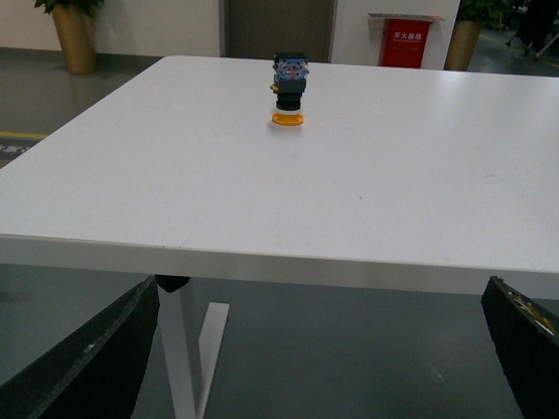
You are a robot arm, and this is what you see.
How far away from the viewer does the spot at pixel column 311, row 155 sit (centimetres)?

Somewhere near 43.1 centimeters.

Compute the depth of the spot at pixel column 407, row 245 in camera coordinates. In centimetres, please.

That's 29.4 centimeters.

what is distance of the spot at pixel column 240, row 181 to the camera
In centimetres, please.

37.3 centimeters.

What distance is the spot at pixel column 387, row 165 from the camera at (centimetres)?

About 41.9 centimeters.

